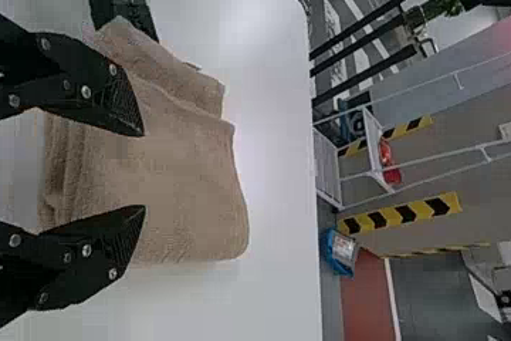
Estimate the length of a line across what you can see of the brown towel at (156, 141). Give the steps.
True span ≈ 17.7 cm
Opposite edges: (46, 141), (232, 141)
Span in pixels = 232 − 46 = 186 px
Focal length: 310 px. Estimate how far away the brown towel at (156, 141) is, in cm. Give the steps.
Distance = focal length × true span / span in pixels = 310 × 17.7 / 186 = 29.5 cm
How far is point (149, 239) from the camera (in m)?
0.242
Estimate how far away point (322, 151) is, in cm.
232.0
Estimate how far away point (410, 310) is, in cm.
291.2
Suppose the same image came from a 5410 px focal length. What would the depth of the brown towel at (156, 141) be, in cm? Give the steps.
Distance = focal length × true span / span in pixels = 5410 × 17.7 / 186 = 514.8 cm
